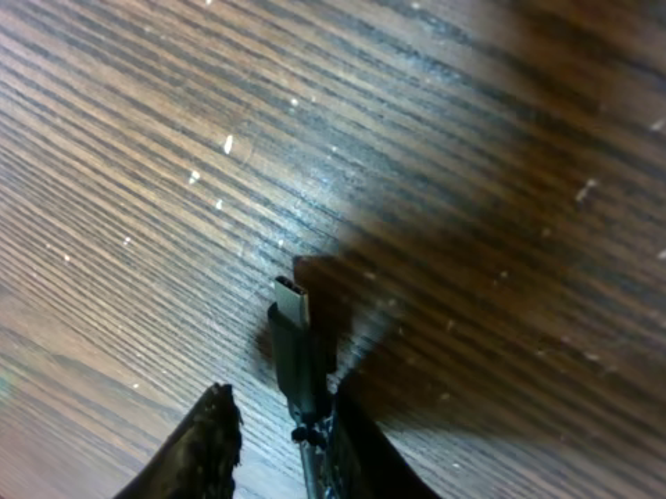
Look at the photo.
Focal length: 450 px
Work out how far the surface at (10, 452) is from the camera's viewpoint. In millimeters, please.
about 192 mm
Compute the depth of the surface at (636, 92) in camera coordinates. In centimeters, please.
about 5.5 cm
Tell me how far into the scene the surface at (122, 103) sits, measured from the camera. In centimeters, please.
about 8.0 cm
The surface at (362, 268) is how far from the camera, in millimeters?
about 79 mm
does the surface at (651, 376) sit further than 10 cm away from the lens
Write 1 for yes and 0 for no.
0
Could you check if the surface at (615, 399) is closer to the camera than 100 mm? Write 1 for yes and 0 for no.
1
